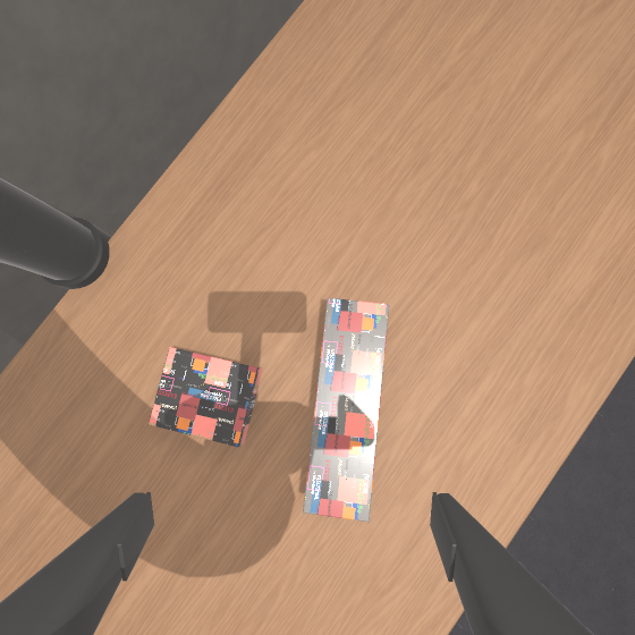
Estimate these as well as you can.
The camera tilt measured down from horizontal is 81°.
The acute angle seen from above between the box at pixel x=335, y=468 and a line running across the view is 83°.
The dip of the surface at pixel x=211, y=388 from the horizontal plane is 0°.
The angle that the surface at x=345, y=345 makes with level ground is 0°.
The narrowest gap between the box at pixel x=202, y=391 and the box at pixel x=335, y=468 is 73mm.
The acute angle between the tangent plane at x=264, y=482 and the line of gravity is 90°.
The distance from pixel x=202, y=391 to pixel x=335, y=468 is 176mm.
